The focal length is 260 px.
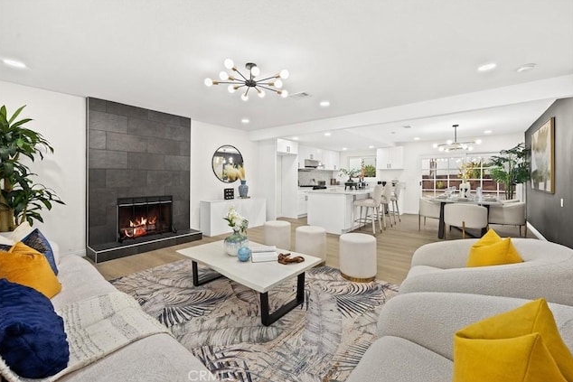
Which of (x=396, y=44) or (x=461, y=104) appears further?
(x=461, y=104)

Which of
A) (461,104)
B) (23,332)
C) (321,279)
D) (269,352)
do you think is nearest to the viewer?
(23,332)

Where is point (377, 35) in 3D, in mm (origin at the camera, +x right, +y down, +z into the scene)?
(777, -1329, 2204)

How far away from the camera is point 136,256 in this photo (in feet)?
12.6

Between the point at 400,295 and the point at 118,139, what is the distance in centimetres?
454

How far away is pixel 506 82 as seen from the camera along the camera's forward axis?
3.24 metres

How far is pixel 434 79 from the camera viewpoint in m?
3.13

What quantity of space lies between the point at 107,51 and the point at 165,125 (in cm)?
232

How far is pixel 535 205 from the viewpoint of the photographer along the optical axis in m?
5.31

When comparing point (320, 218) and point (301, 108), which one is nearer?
point (301, 108)

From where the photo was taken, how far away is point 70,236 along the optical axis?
12.5 feet

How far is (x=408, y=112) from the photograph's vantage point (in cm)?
412

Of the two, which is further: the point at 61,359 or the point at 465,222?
the point at 465,222

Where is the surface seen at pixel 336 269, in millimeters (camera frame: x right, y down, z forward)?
(645, 1010, 3309)

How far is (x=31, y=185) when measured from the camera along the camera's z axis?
3459mm

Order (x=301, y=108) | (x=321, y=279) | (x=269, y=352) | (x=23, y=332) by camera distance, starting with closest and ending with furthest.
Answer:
1. (x=23, y=332)
2. (x=269, y=352)
3. (x=321, y=279)
4. (x=301, y=108)

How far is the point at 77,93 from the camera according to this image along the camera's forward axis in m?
3.68

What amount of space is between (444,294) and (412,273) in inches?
30.0

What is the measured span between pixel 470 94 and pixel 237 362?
426 cm

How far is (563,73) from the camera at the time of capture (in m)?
3.00

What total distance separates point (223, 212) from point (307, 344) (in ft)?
13.0

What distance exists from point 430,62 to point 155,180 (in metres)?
4.48

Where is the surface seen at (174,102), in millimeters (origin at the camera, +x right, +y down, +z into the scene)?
(-1775, -1409, 4088)
